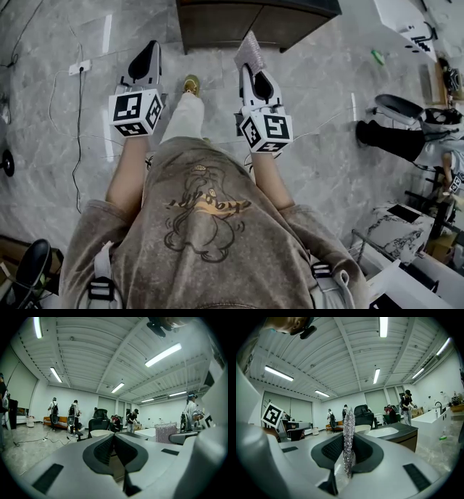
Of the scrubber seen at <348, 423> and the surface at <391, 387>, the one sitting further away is the surface at <391, 387>.
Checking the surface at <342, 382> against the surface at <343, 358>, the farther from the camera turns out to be the surface at <342, 382>.
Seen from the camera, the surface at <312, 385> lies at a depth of 2.56 meters.
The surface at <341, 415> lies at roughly 4.33 meters from the camera.
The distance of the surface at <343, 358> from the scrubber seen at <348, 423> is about 2.18 meters.
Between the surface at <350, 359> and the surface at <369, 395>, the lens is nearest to the surface at <350, 359>.
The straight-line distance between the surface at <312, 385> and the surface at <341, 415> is 2.96 meters.
